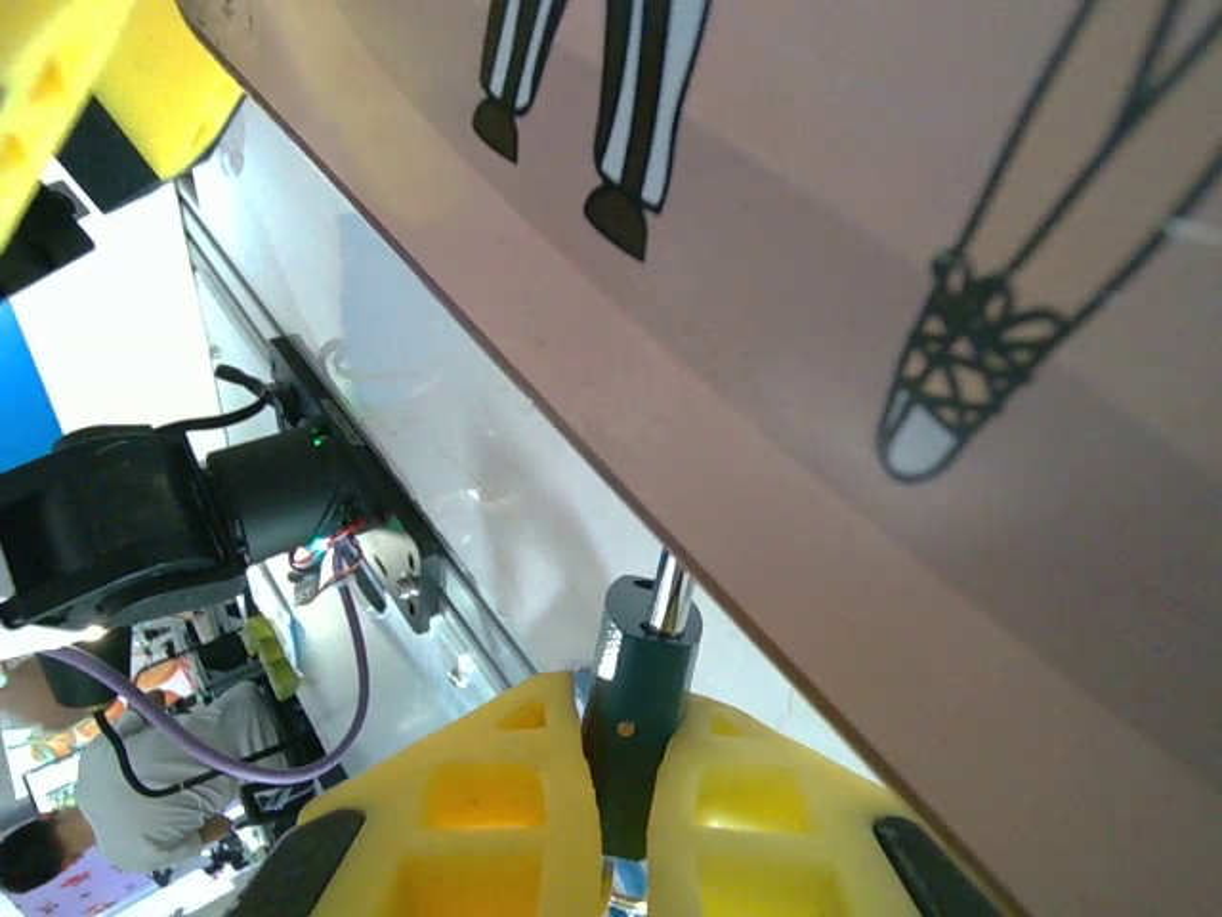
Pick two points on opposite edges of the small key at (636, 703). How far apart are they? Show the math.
Physical size ~ 1.0 cm
Edges: (588, 694), (684, 712)
Apparent size = sqrt((684 - 588)**2 + (712 - 694)**2) = 98 px
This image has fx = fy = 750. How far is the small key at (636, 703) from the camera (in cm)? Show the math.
Depth = focal length * physical size / apparent size = 750 * 1.0 / 98 = 7.7 cm
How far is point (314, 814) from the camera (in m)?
0.062
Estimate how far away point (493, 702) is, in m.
0.083
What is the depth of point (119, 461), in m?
0.325
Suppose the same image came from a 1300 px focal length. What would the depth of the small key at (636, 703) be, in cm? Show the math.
Depth = focal length * physical size / apparent size = 1300 * 1.0 / 98 = 13.3 cm
